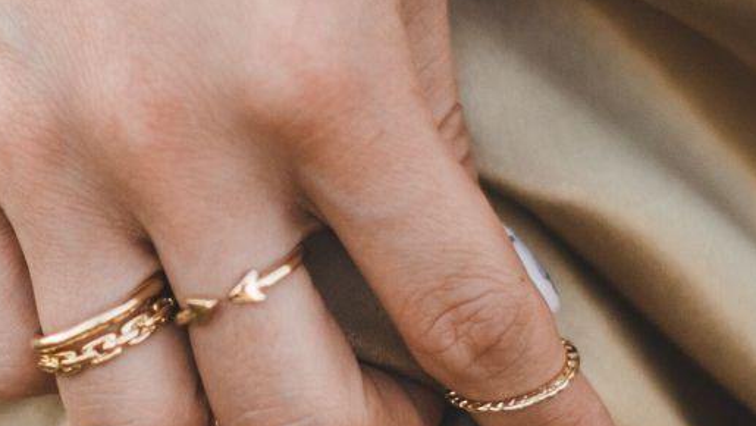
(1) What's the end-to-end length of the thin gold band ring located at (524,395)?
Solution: approx. 1.8 centimetres
